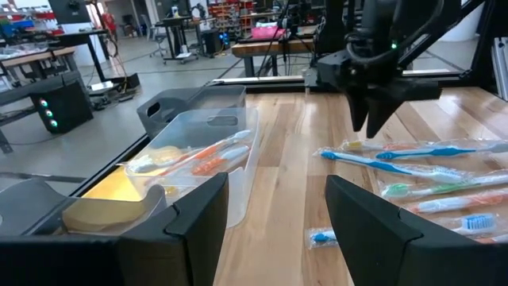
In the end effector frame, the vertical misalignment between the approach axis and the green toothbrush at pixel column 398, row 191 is 10.7 cm down.
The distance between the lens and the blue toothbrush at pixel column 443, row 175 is 32.7 cm.
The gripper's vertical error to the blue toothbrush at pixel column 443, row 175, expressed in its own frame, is 9.2 cm down.
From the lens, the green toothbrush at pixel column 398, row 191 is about 31.9 cm away.
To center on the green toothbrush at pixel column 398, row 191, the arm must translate right.
